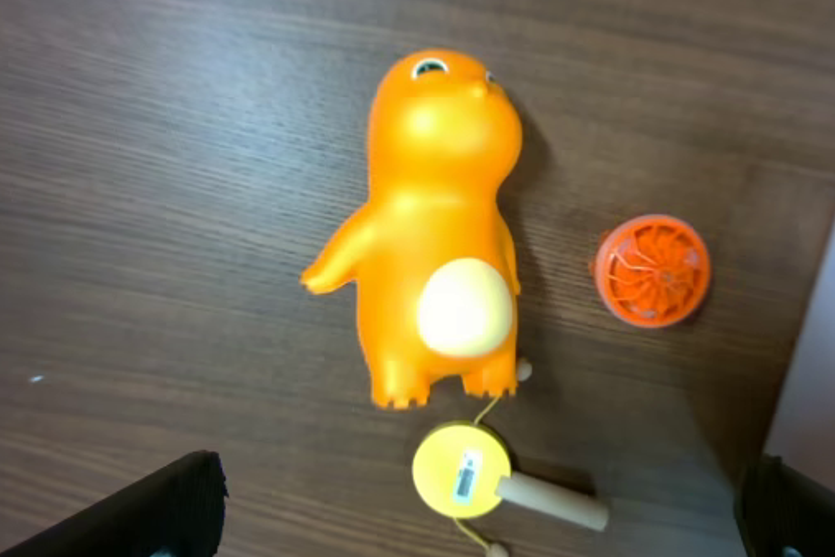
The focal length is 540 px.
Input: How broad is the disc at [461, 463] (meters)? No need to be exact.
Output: 0.04 m
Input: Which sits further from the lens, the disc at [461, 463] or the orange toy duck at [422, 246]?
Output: the disc
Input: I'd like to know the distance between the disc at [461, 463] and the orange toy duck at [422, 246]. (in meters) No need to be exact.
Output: 0.13 m
